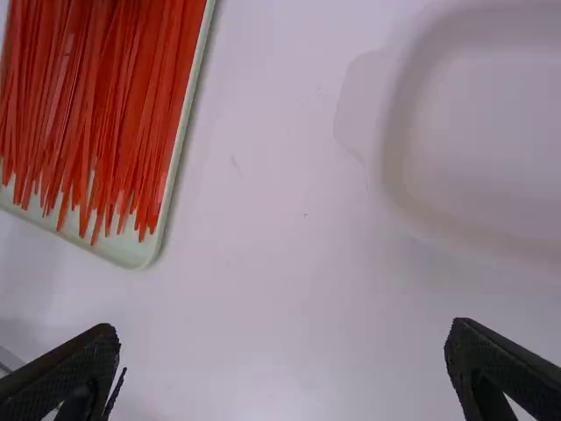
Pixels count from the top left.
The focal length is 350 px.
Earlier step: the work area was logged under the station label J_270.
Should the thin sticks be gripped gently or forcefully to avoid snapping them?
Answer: Gently
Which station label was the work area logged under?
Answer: J_270
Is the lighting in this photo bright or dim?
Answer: Fairly bright
In this image, which is closer: the surface at 184,217 or the surface at 51,239?
Answer: The surface at 184,217
which is deeper the surface at 83,381 or the tray @ 132,250
Answer: The tray @ 132,250
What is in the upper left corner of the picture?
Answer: A tray of thin red sticks
